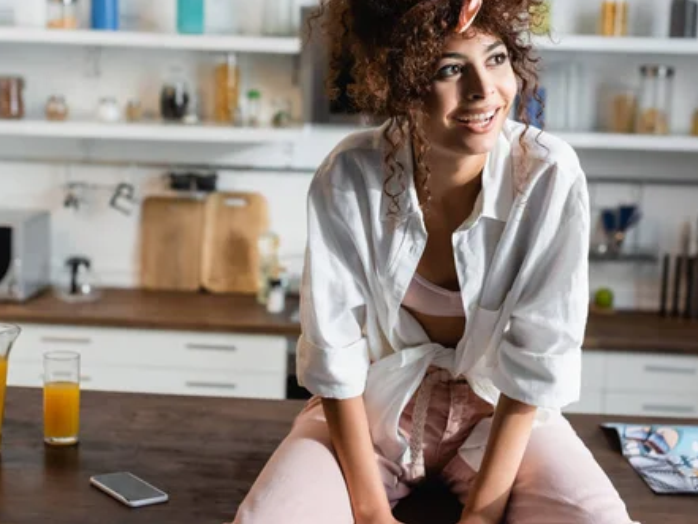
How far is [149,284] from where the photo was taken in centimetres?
413

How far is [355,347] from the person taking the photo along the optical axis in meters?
1.83

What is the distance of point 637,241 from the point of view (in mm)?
4094

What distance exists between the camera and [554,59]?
3955 mm

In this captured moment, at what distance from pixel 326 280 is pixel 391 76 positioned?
325mm

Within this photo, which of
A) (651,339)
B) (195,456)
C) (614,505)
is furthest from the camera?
(651,339)

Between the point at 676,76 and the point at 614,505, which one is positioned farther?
the point at 676,76

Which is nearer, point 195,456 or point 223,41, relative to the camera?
point 195,456

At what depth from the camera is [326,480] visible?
5.65ft

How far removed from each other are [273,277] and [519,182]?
2069 millimetres

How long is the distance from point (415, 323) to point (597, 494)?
0.40 meters

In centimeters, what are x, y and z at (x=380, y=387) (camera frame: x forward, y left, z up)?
(188, -5, -20)

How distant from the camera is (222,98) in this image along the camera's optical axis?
12.9ft

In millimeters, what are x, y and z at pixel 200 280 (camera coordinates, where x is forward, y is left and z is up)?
(4084, 510, -65)

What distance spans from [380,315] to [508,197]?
0.28m

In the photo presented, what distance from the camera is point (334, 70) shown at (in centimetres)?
187

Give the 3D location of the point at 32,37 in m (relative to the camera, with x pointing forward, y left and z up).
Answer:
(3.80, 1.01, 0.72)

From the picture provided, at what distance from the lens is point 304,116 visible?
13.1ft

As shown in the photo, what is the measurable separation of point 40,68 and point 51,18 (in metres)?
0.24

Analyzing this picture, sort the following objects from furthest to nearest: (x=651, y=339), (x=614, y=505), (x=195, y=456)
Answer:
(x=651, y=339) > (x=195, y=456) > (x=614, y=505)

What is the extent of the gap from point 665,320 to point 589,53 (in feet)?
3.02

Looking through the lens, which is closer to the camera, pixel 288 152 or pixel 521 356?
pixel 521 356

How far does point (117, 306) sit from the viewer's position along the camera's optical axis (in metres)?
3.81
